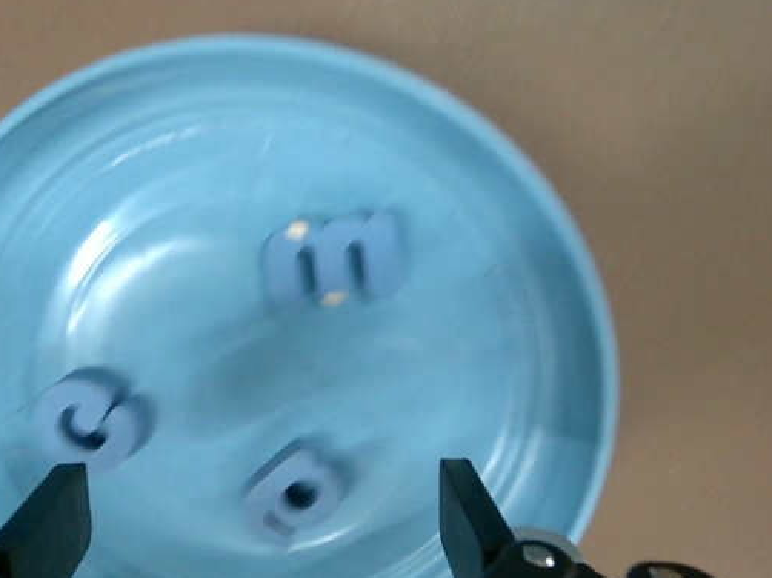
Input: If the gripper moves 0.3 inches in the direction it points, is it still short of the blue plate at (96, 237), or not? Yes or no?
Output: Yes.
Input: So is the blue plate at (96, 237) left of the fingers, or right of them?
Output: left
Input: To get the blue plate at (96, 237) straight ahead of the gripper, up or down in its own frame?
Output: Up.
